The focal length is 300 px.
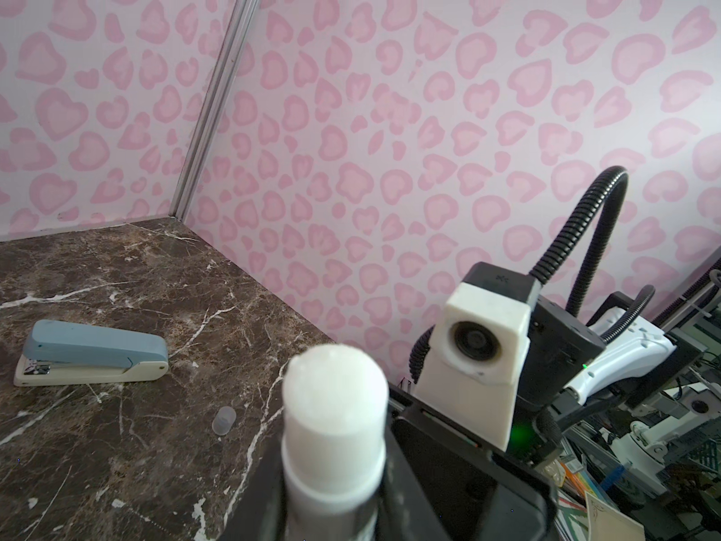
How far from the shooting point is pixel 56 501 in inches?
10.08

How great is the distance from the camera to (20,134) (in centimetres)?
39.5

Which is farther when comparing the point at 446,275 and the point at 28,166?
the point at 446,275

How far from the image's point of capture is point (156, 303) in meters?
0.496

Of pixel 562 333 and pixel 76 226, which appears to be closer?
pixel 562 333

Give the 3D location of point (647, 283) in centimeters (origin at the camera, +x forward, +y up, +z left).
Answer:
(63.7, -2.3, -54.3)

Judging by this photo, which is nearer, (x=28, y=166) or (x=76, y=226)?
(x=28, y=166)

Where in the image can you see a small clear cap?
(224, 419)

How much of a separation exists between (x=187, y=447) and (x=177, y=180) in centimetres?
61.1

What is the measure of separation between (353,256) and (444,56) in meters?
0.420

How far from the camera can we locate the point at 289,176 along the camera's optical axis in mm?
717

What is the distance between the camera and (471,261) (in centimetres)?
69.0

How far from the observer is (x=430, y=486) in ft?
0.538

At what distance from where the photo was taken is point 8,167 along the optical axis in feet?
1.315

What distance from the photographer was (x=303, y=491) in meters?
0.064

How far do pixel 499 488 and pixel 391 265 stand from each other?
1.947 feet

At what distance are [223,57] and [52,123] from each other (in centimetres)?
36.0

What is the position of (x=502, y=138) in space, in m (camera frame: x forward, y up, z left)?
(0.625, 0.243, -0.274)
